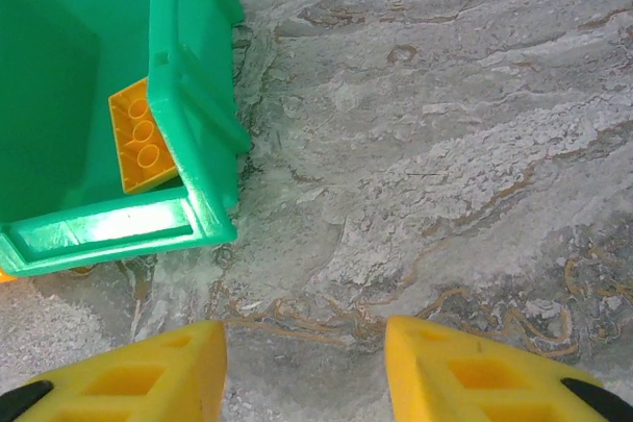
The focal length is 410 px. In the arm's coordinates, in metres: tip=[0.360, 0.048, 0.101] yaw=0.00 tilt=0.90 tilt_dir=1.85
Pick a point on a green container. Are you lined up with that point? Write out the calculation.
Green container: pixel (81, 16)
Where the gripper would land if lowered vertically: (371, 347)
Error right in the image ≈ -0.166 m
Error up in the image ≈ 0.202 m
Image right, in the arm's axes = (cos(yaw), sin(yaw)) = (cos(0.00), sin(0.00)) = (1.000, 0.000)
Image up, in the arm's axes = (-sin(yaw), cos(yaw)) = (0.000, 1.000)
Move = error right × image right + error up × image up = -0.166 × (1.000, 0.000) + 0.202 × (0.000, 1.000) = (-0.166, 0.202) m
Goal = tip + move = (0.360, 0.048) + (-0.166, 0.202) = (0.194, 0.250) m
Distance to move = √((-0.166)² + 0.202²) = 0.261 m
Lined up (within 0.02 m)? 0.261 ≥ 0.02, so no
